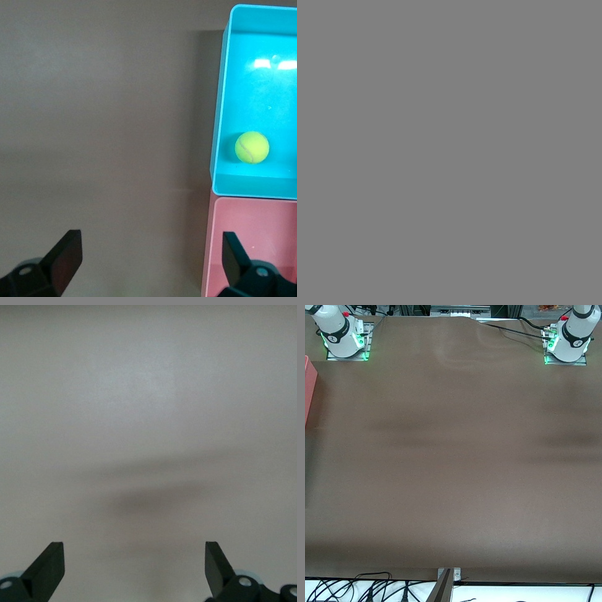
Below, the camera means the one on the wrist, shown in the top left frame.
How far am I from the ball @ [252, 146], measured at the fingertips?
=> Around 34.6cm.
